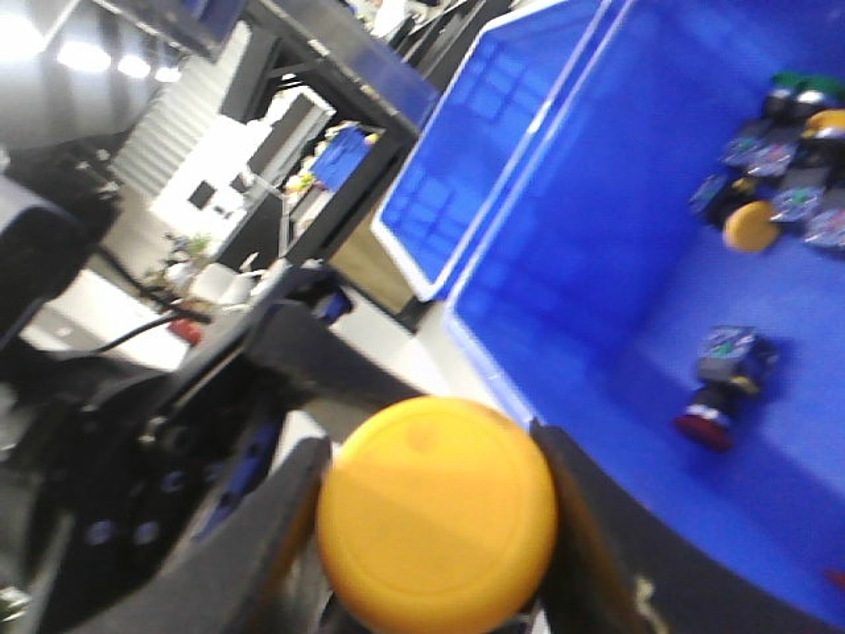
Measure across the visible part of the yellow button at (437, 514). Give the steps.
Physical size ≈ 3.5 cm
Edge pixels: (316, 514), (557, 514)
Size in the image = 557 − 316 = 241 px
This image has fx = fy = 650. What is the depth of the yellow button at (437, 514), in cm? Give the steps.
Depth = focal length × physical size / size in the image = 650 × 3.5 / 241 = 9.4 cm
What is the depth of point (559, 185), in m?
0.52
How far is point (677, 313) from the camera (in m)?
0.53
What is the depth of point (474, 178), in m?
0.96
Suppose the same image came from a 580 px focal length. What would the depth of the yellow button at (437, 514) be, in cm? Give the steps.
Depth = focal length × physical size / size in the image = 580 × 3.5 / 241 = 8.4 cm
